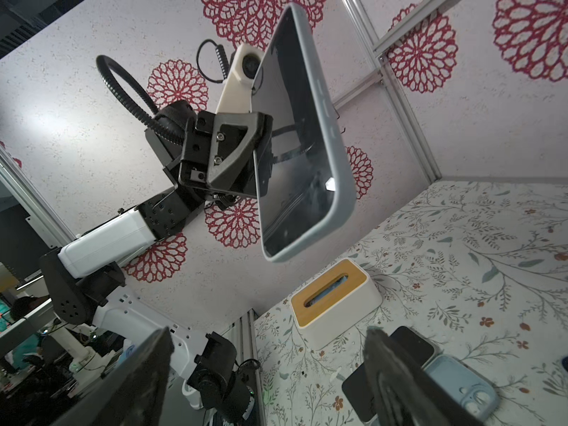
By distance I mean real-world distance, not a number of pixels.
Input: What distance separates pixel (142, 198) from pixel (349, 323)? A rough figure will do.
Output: Around 63 centimetres.
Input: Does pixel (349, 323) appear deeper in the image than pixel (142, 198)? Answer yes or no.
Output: No.
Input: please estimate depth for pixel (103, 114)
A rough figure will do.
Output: 62 centimetres, roughly.
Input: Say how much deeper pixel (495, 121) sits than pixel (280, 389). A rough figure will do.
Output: Just about 11 centimetres.
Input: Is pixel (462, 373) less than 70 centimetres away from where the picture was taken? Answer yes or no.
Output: Yes.
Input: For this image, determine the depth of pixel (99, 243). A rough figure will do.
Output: 34 centimetres from the camera.
